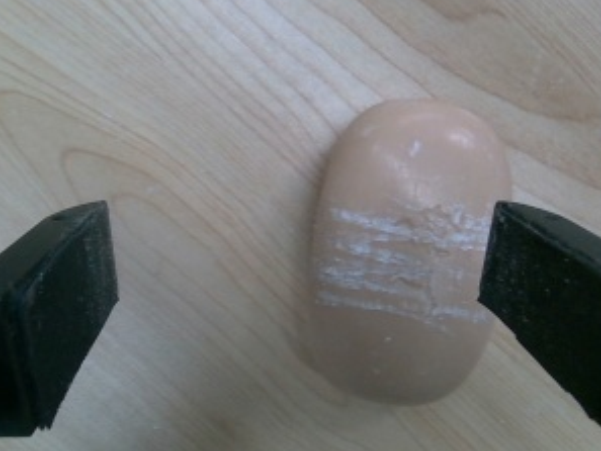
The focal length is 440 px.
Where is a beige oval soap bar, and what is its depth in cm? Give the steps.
Location: (415, 183)
Endpoints: (384, 401), (429, 101)
Apparent size = √((429 − 384)² + (401 − 101)²) = 303 px
Real size ≈ 8.9 cm
Distance = focal length × real size ÷ apparent size = 440 × 8.9 ÷ 303 = 12.9 cm
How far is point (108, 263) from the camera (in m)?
0.094
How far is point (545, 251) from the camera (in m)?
0.077
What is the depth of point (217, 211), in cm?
14.6
